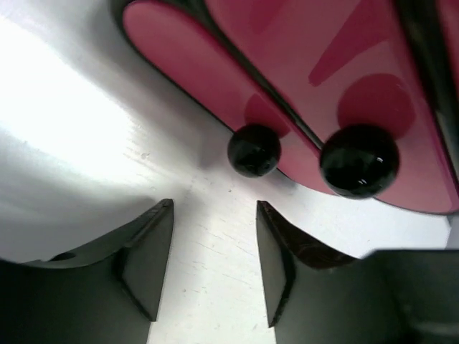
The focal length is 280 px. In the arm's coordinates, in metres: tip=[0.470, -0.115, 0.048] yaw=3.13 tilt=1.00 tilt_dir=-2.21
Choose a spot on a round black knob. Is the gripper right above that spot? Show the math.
Round black knob: at (359, 157)
Going straight down, the gripper lands at: (179, 196)
Error right in the picture: about 0.011 m
Error up in the picture: about 0.029 m
Picture right, in the arm's axes = (cos(yaw), sin(yaw)) = (cos(3.13), sin(3.13)) = (-1.000, 0.012)
Picture up, in the arm's axes = (-sin(yaw), cos(yaw)) = (-0.012, -1.000)
Move = error right * picture right + error up * picture up = 0.011 * (-1.000, 0.012) + 0.029 * (-0.012, -1.000) = (-0.011, -0.029) m
Goal = tip + move = (0.470, -0.115) + (-0.011, -0.029) = (0.459, -0.144) m
Length of the move = sqrt((-0.011)^2 + (-0.029)^2) = 0.031 m
Lined up (within 0.02 m)? 0.031 >= 0.02, so no
